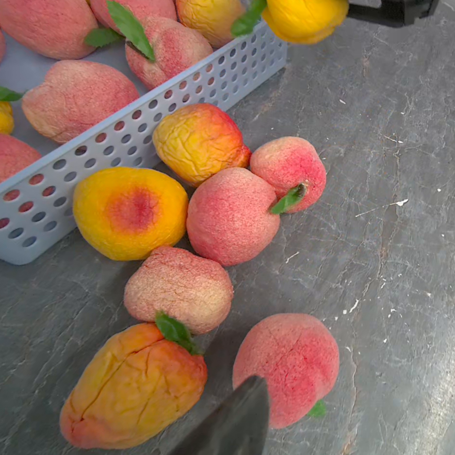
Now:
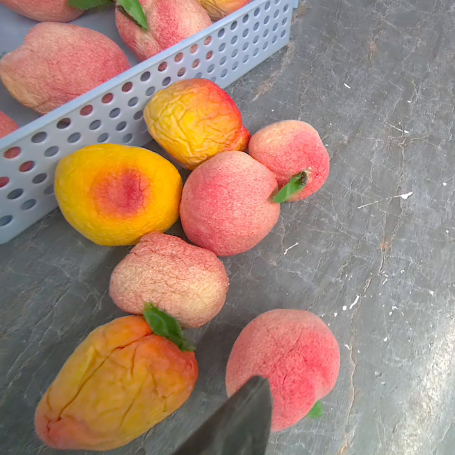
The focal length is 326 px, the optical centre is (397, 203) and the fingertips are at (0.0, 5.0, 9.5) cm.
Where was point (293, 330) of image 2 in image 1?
[294, 331]
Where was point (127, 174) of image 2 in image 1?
[138, 194]
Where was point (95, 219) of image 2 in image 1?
[110, 236]
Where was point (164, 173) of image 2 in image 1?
[171, 191]
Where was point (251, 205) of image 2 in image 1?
[251, 216]
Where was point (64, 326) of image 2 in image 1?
[84, 336]
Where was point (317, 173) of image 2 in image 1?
[314, 186]
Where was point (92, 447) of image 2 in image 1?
[112, 446]
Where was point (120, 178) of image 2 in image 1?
[131, 197]
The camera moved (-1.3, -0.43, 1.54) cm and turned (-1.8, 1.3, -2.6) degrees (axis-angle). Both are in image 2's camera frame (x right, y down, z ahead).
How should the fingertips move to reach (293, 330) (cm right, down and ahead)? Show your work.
Match in image 1: (294, 331)
Lens distortion: small
Without the rotation = (294, 331) rotated by (1.8, -1.3, 2.6) degrees = (282, 315)
Disparity in y = 315 - 330 = -15 px
Pixels from centre = 315 - 203 = 112 px
Depth = (focal length * move down - pixels from centre * move ahead) / disparity = (326 * (-0.43) - 112 * 1.54) / (-15) = (-140.18 - 172.48) / (-15) = -312.66 / (-15) = 20.8 cm
Right of the camera: about -6.6 cm
Down from the camera: about 7.6 cm
From the fingertips = (right, down, depth) - fingertips = (-6.6, 7.6, 20.8) - (0.0, 5.0, 9.5) = (-6.6, 2.6, 11.3) cm
Would the fingertips close on that exact spot? no
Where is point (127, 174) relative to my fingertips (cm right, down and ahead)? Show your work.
Match in image 1: (138, 194)
Lens distortion: small
Without the rotation = (138, 194) rotated by (1.8, -1.3, 2.6) degrees = (126, 171)
Disparity in y = 171 - 174 = -3 px, too small to triangulate
Depth: about 21.6 cm
Right of the camera = (x - centre x) * depth / focal length = (127 - 397) * 21.6 / 326 = -17.9 cm
Down from the camera = (y - centre y) * depth / focal length = (174 - 203) * 21.6 / 326 = -1.9 cm
From the fingertips = (right, down, depth) - fingertips = (-17.9, -1.9, 21.6) - (0.0, 5.0, 9.5) = (-17.9, -6.9, 12.1) cm
Would the fingertips close on that exact spot? no
